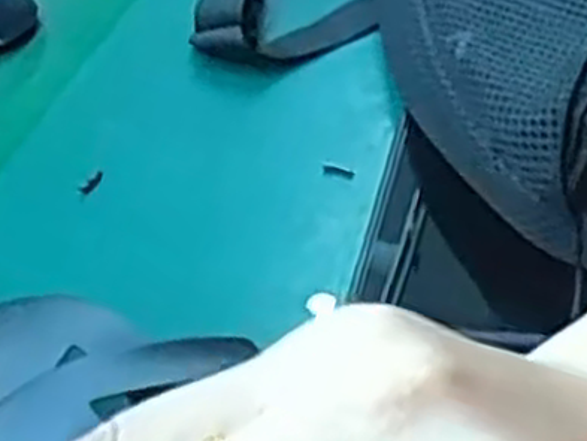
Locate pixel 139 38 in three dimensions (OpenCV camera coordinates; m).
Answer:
(-0.074, -0.089, 0.556)

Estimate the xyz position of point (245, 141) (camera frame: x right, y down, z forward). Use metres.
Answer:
(-0.020, -0.034, 0.490)

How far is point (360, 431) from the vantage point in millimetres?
152

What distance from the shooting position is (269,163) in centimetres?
47.8

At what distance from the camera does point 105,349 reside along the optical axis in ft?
1.191

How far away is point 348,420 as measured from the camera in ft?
0.502

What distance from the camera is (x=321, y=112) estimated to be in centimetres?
48.9

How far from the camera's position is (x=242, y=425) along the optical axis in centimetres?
16.0

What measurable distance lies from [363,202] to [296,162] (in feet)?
0.124

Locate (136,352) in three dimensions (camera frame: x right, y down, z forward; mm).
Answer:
(-48, 40, 360)

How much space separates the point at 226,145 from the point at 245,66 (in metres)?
0.047

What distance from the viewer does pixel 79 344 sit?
0.367 m

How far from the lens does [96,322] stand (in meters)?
0.377

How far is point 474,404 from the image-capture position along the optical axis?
152mm

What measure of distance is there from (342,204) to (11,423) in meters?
0.161

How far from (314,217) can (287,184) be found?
22 millimetres

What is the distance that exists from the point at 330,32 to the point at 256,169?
0.315ft
